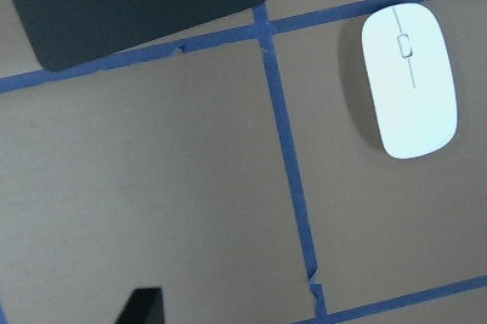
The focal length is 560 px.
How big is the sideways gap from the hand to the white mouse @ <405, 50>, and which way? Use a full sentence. Compared with the fingertips, the white mouse @ <405, 50> sits off to the side by 66 millimetres right.
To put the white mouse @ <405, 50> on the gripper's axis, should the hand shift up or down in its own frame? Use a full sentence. In the tool frame, the vertical direction toward the white mouse @ <405, 50> is up.
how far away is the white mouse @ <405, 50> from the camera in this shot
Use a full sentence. As far as I can tell, the white mouse @ <405, 50> is 388 millimetres from the camera.
